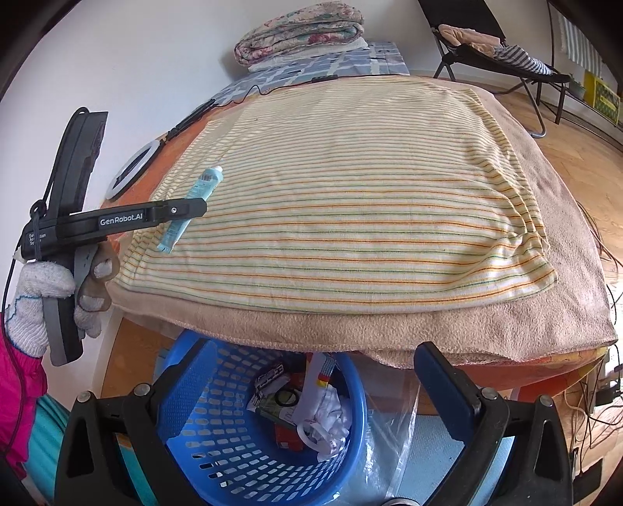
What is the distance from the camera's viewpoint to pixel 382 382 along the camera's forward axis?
15.61 inches

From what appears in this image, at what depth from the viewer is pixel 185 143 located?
49.9 centimetres

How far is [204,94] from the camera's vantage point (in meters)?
0.93

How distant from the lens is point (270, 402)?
0.37 metres

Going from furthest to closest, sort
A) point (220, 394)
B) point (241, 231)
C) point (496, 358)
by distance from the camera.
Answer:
point (220, 394) > point (241, 231) > point (496, 358)

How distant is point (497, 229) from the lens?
16.2 cm

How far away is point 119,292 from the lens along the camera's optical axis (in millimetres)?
258

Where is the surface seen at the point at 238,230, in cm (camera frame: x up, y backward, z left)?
(4.1, -23.4, 7.7)

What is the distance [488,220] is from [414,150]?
120 mm

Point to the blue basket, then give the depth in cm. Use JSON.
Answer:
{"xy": [218, 448], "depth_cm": 25.3}

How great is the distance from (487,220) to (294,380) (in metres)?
0.37

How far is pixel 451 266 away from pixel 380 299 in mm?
63

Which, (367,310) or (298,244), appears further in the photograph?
(298,244)

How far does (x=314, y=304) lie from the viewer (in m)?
0.17

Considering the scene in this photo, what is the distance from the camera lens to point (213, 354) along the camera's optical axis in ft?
0.34

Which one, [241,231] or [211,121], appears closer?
[241,231]

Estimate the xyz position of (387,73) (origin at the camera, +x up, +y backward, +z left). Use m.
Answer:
(0.563, -0.489, -0.212)

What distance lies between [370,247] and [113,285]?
359 millimetres
